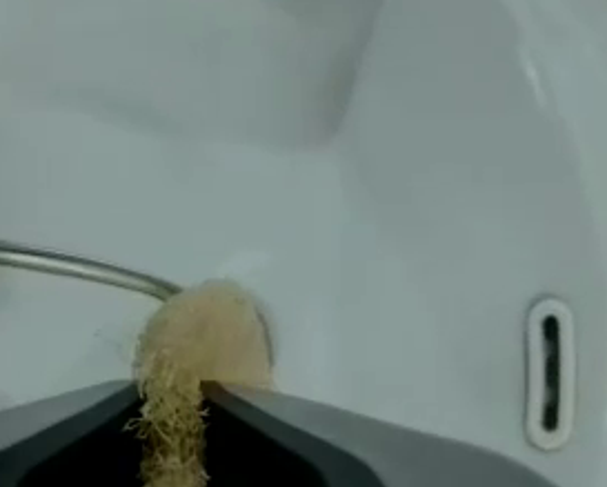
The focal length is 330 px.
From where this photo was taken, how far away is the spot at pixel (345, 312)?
The camera is 0.20 metres from the spot at pixel (345, 312).
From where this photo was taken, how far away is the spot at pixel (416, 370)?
The camera is 0.16 metres from the spot at pixel (416, 370).
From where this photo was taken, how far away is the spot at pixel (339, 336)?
The camera is 0.20 metres from the spot at pixel (339, 336).
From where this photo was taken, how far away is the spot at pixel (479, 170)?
The camera is 0.16 metres from the spot at pixel (479, 170).
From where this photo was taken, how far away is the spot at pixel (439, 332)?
The camera is 0.16 metres from the spot at pixel (439, 332).
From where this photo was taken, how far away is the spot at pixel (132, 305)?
The camera is 0.17 metres from the spot at pixel (132, 305).
